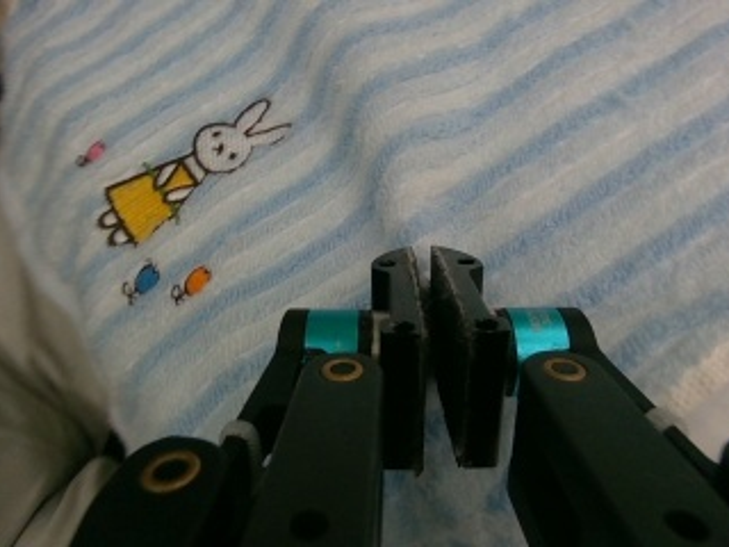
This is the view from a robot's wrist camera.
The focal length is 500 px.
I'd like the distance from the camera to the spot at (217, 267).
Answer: I'd say 6.3in.
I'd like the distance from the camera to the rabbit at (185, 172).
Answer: I'd say 6.9in.
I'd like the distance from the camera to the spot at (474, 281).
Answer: I'd say 3.8in.
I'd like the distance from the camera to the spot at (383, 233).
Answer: I'd say 5.9in.
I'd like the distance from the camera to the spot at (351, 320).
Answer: I'd say 3.4in.
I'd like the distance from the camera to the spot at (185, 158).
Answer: I'd say 7.0in.
